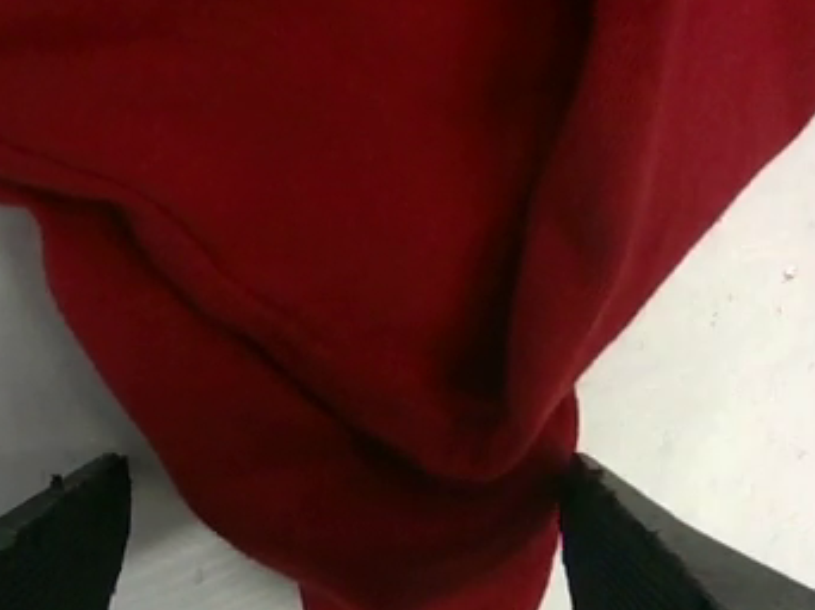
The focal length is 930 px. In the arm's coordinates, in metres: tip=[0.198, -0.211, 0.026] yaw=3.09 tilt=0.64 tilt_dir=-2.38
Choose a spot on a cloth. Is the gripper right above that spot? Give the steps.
Cloth: at (365, 86)
Spot straight below the gripper: (333, 520)
Error right in the picture ~ -0.002 m
Error up in the picture ~ 0.068 m
Picture right, in the arm's axes = (cos(yaw), sin(yaw)) = (cos(3.09), sin(3.09)) = (-0.999, 0.052)
Picture up, in the arm's axes = (-sin(yaw), cos(yaw)) = (-0.052, -0.999)
Move = error right * picture right + error up * picture up = -0.002 * (-0.999, 0.052) + 0.068 * (-0.052, -0.999) = (-0.002, -0.068) m
Target = tip + move = (0.198, -0.211) + (-0.002, -0.068) = (0.196, -0.279) m
Length of the move = sqrt((-0.002)**2 + (-0.068)**2) = 0.068 m
Lined up (within 0.02 m)? 0.068 >= 0.02, so no
